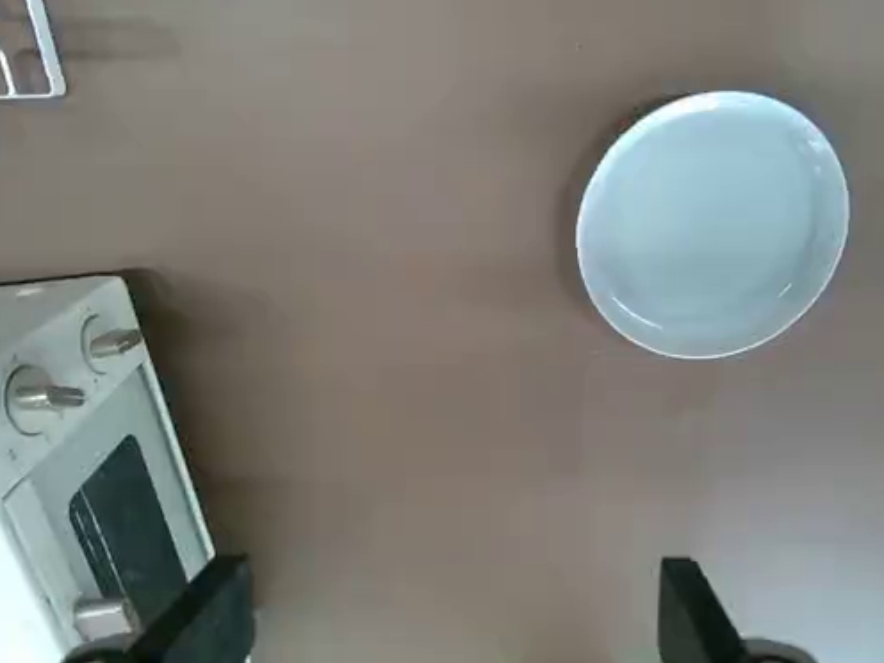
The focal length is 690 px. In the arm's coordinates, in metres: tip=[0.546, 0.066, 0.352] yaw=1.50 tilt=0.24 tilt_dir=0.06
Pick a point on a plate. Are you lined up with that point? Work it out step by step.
Plate: at (713, 221)
Spot straight below the gripper: (477, 234)
Offset right in the image ~ 0.165 m
Offset up in the image ~ 0.009 m
Image right, in the arm's axes = (cos(yaw), sin(yaw)) = (cos(1.50), sin(1.50)) = (0.071, 0.997)
Image up, in the arm's axes = (-sin(yaw), cos(yaw)) = (-0.997, 0.071)
Move = offset right * image right + offset up * image up = 0.165 * (0.071, 0.997) + 0.009 * (-0.997, 0.071) = (0.003, 0.165) m
New position = tip + move = (0.546, 0.066) + (0.003, 0.165) = (0.549, 0.231) m
Distance to move = sqrt(0.003**2 + 0.165**2) = 0.165 m
Lined up (within 0.02 m)? 0.165 >= 0.02, so no
